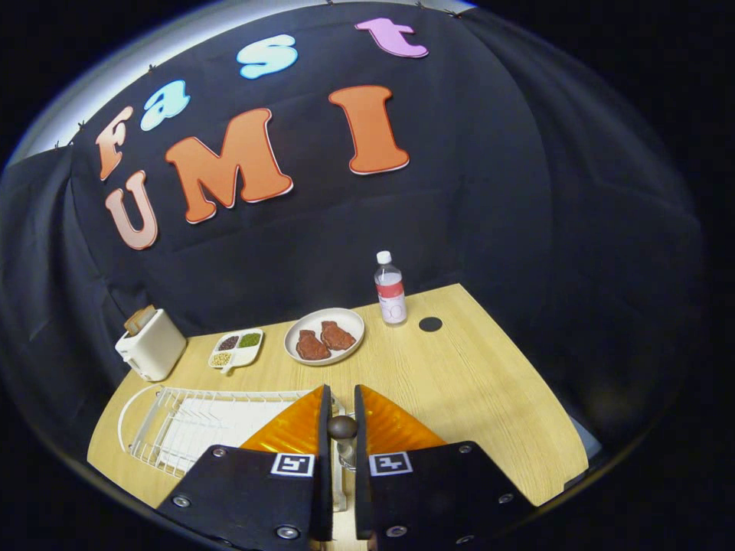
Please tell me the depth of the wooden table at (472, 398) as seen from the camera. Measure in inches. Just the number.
12.8
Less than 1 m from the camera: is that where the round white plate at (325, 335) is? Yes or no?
yes
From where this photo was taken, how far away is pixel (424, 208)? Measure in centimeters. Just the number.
61.4
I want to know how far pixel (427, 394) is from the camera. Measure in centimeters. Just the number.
35.9
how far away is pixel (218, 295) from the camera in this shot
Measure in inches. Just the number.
28.0
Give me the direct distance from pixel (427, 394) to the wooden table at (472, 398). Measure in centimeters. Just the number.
7.5
